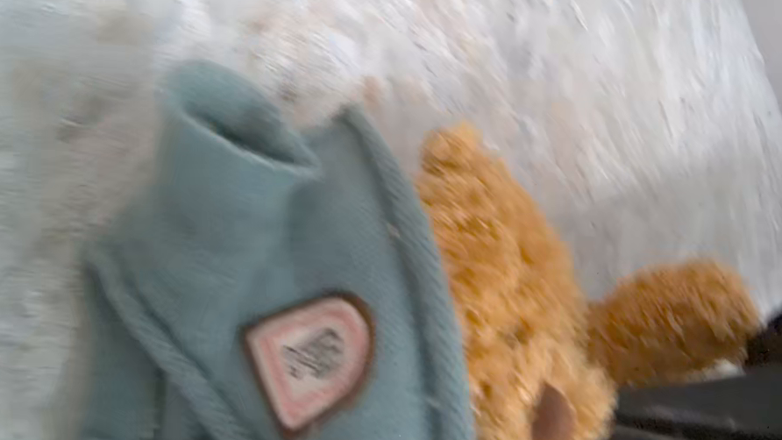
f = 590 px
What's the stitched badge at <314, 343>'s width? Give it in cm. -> 3.2
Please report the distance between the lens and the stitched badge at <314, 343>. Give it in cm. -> 16.1
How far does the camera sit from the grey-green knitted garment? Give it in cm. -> 16.4
